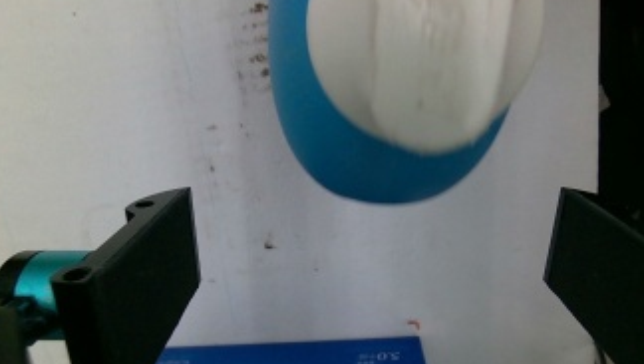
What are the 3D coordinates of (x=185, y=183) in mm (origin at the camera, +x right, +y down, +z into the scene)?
(-108, 2, 347)

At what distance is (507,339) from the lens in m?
0.35

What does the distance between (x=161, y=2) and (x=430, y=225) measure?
263mm

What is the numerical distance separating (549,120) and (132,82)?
317mm

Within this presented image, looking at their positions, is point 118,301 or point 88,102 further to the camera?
point 88,102

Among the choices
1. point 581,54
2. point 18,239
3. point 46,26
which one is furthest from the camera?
point 18,239

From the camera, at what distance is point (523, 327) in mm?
346

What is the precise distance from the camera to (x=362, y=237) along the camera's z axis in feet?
1.13

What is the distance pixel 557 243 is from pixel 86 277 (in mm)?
101

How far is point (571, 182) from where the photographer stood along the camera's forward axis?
324 millimetres

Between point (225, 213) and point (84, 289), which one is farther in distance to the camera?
point (225, 213)

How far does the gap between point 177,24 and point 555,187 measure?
0.31 m

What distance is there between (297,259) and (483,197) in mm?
156

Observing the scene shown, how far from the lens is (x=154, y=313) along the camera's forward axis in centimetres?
8.3

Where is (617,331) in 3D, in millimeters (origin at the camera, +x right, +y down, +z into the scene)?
(57, 29, 80)

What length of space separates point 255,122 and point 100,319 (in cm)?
27.6

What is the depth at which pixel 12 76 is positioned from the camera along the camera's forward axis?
1.131 feet

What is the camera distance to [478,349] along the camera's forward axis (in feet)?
1.15

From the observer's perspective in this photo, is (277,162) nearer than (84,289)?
No

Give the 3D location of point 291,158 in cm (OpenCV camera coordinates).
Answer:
(-2.4, -1.8, 33.8)

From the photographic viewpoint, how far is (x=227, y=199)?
0.35 meters

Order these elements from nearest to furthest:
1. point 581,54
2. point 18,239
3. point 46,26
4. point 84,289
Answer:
point 84,289 → point 581,54 → point 46,26 → point 18,239

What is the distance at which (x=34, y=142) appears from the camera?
1.156 feet
